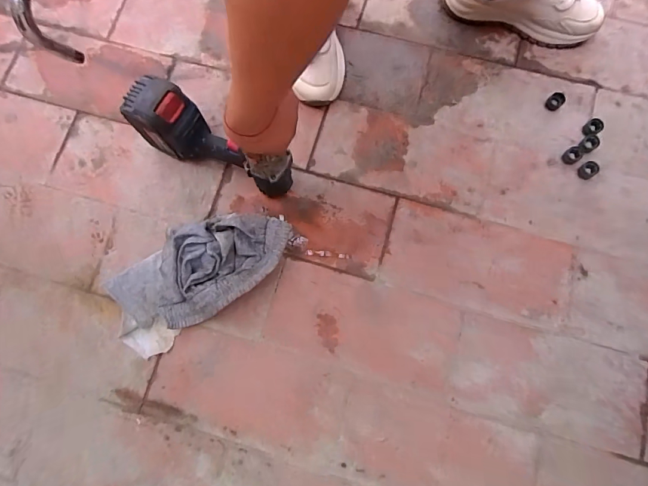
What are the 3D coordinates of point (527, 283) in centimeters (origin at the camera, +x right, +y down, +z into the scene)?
(32.6, 6.5, 59.9)

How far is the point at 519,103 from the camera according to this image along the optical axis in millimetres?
670

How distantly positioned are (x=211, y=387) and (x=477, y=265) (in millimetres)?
469

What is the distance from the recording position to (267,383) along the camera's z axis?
1.930 feet

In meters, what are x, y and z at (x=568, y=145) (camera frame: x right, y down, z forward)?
(0.419, -0.166, 0.640)

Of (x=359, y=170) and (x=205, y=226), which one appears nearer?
(x=205, y=226)

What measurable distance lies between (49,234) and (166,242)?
0.689 ft

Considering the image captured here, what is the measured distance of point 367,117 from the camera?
67.3cm

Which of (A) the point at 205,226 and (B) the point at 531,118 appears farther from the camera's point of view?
(B) the point at 531,118

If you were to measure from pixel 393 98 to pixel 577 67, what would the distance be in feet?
1.115

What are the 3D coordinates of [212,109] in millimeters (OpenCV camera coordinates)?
(-203, -244, 683)

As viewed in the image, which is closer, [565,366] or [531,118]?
[565,366]

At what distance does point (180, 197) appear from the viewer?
0.648 meters

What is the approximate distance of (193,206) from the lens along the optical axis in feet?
2.090

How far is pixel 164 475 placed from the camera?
57.1cm

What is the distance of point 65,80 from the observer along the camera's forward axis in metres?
0.701

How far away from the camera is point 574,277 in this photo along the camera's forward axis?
23.43 inches

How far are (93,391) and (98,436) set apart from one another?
0.067 metres

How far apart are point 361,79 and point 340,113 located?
2.98 inches

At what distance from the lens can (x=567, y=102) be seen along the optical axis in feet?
2.150

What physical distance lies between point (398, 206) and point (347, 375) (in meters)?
0.289
